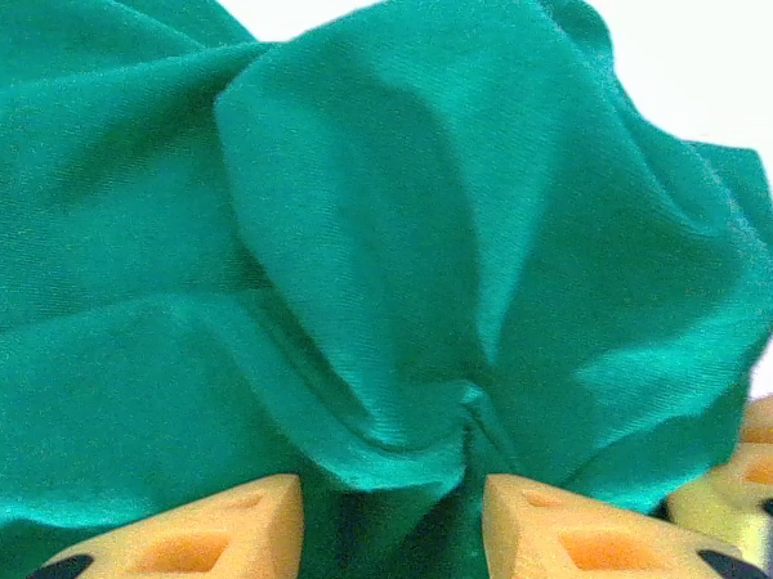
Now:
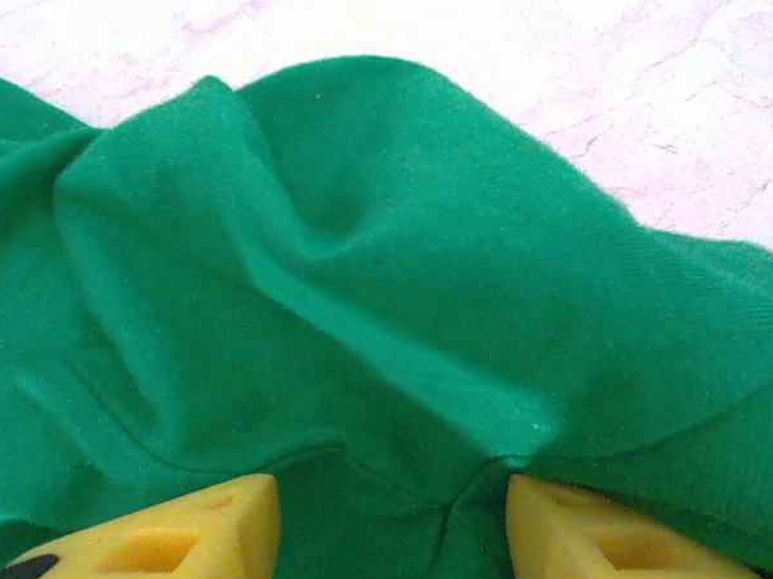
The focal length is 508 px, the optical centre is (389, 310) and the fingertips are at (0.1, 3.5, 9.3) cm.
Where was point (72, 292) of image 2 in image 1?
[227, 218]
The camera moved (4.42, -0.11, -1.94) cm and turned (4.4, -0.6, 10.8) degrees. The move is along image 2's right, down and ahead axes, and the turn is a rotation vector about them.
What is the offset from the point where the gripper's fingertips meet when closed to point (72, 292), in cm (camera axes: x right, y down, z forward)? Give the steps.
Same point in image 1: (227, 218)
Lens distortion: small
Corrected for the turn = (227, 218) rotated by (-4.4, 0.6, -10.8) degrees = (224, 289)
Disparity in x = 224 - 72 = 152 px
Pixels from centre = 224 - 389 = -165 px
Depth = (focal length · move right - pixels from centre · move ahead) / disparity = (508 · 4.42 - (-165) · (-1.94)) / 152 = (2245.36 - 320.1) / 152 = 1925.26 / 152 = 12.7 cm
Right of the camera = (x - centre x) · depth / focal length = (72 - 389) · 12.7 / 508 = -7.9 cm
Down from the camera = (y - centre y) · depth / focal length = (292 - 310) · 12.7 / 508 = -0.5 cm
From the fingertips = (right, down, depth) - fingertips = (-7.9, -0.5, 12.7) - (0.1, 3.5, 9.3) = (-8.0, -4.0, 3.4) cm
Would the fingertips close on that exact spot? no
